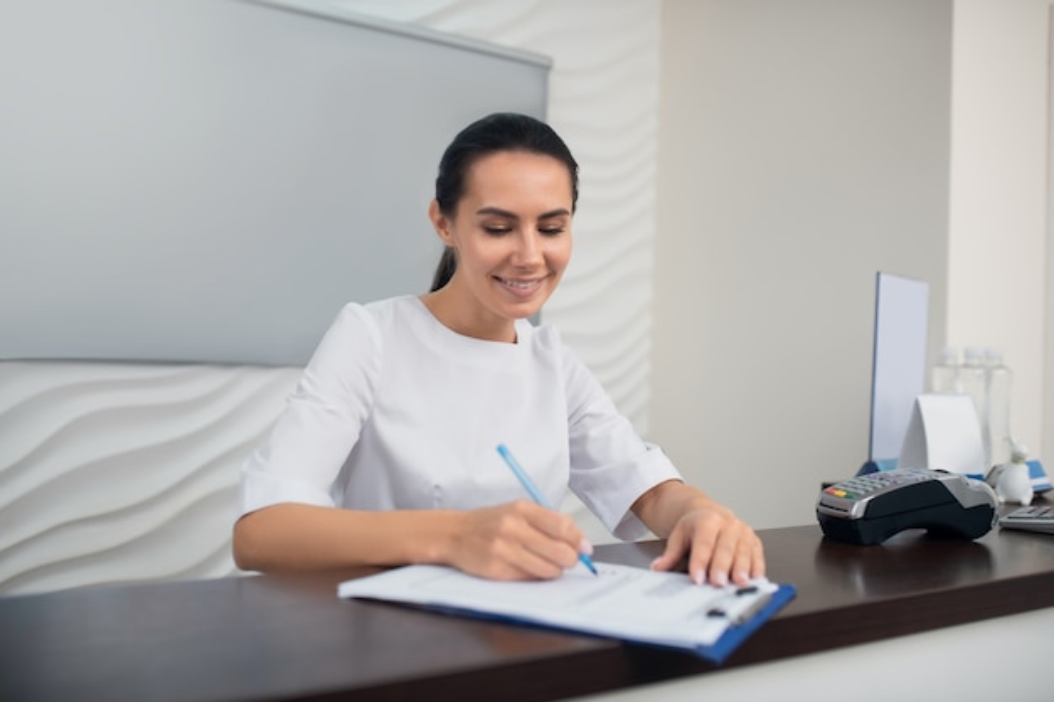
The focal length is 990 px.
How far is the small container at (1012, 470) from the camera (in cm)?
202.5
